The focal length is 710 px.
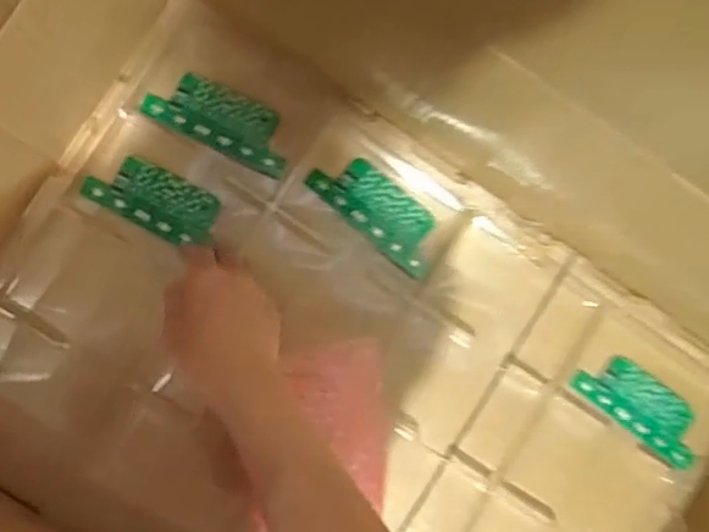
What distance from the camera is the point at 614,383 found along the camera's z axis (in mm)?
699

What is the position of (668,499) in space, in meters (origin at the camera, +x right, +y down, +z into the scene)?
(0.297, 0.222, 0.699)

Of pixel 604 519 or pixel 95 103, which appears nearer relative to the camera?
pixel 95 103

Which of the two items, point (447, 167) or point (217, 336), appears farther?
point (447, 167)

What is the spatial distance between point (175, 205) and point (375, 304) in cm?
19.9

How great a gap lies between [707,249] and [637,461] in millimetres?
213

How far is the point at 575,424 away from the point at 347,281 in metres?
0.26

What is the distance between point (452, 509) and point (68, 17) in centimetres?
52.6

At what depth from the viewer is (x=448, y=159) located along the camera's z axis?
65.4 cm

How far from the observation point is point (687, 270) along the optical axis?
2.309 ft

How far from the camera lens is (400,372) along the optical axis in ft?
2.11

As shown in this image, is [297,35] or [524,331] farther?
[524,331]

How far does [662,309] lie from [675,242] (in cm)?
6.8

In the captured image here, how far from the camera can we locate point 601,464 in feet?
2.32

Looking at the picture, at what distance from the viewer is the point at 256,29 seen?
1.971 ft

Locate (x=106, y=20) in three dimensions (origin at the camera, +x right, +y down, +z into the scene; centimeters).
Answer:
(-18.9, -18.8, 53.5)

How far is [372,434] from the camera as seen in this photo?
2.026 feet

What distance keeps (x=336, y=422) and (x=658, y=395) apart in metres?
0.32

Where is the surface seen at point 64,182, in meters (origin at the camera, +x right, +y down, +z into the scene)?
(-0.246, -0.071, 0.591)

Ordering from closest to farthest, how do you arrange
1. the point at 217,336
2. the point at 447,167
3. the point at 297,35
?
the point at 217,336 → the point at 297,35 → the point at 447,167

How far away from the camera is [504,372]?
0.68 metres

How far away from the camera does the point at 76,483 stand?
0.64 meters

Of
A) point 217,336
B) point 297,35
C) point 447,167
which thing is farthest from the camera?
point 447,167
